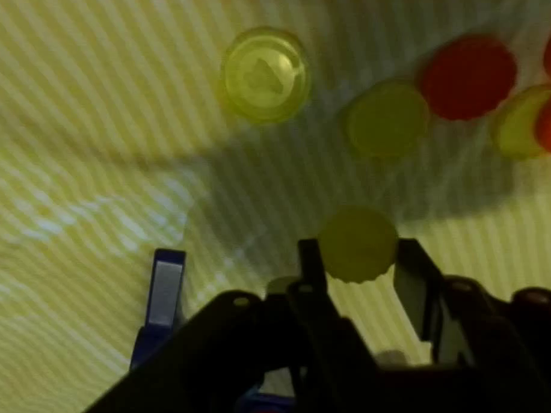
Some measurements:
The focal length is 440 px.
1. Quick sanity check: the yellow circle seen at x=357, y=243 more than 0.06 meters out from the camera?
Yep
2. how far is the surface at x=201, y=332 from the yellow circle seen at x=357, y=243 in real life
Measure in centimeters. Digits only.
7.0
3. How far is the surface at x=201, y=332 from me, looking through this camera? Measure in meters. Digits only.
0.106
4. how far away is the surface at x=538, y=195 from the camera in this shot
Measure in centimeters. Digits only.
19.2
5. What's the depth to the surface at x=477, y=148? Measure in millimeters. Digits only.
180
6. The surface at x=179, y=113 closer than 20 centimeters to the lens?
Yep
